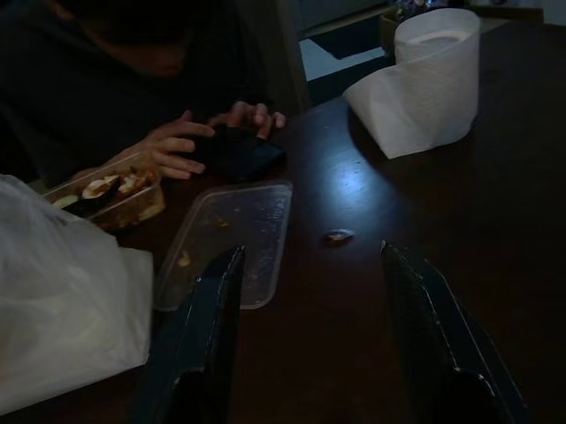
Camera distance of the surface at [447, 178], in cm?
~34.7 cm
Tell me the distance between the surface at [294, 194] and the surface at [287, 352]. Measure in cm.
~17.9 cm
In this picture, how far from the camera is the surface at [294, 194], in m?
~0.386 m
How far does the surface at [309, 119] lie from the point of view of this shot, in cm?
~51.0 cm
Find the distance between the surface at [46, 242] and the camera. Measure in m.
~0.269 m
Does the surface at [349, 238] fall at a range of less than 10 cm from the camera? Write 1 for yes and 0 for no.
0
